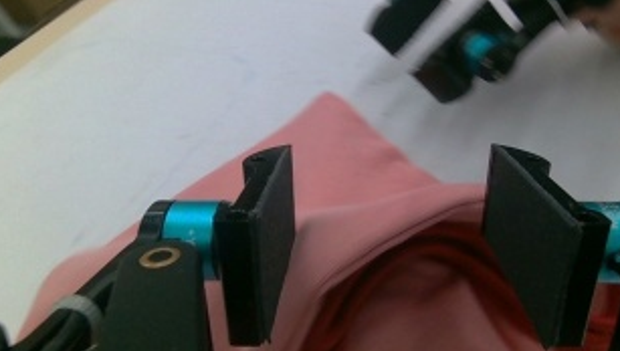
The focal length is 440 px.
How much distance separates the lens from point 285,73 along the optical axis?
283 mm

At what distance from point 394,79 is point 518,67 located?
7.0cm

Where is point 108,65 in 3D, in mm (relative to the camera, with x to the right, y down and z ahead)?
(-148, -82, 339)

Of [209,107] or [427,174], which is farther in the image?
[209,107]

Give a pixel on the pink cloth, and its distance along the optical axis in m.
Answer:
(388,267), 0.163 m

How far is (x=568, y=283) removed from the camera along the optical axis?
7.0 centimetres

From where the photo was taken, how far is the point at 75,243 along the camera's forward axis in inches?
9.09

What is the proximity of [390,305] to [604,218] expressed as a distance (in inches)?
4.05

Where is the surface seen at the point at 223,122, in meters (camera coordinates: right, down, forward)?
(-0.050, -0.032, 0.266)

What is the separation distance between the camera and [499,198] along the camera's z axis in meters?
0.095

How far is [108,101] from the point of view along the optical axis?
30.8cm

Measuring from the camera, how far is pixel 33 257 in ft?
0.761

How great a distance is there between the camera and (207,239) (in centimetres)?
8.0

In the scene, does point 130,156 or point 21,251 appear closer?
point 21,251

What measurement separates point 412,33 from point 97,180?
191mm

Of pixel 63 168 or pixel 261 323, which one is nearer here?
pixel 261 323

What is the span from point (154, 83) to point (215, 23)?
7.3cm

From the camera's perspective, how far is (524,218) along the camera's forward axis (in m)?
0.085
